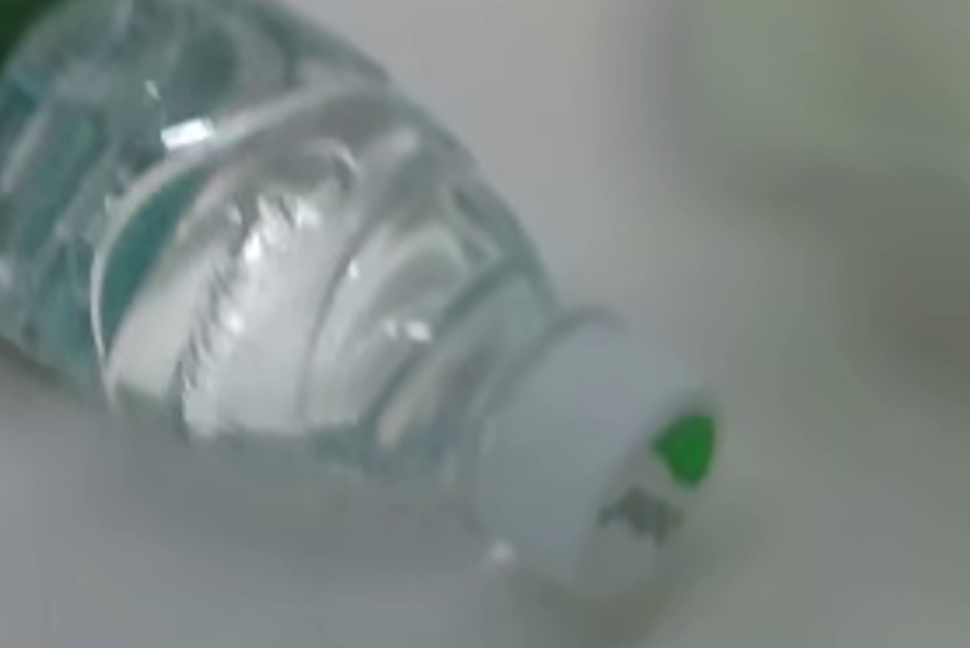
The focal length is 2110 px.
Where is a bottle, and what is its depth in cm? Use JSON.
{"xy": [166, 180], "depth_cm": 27.1}
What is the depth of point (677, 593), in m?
0.295
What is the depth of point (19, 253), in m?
0.280
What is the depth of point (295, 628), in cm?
29.4
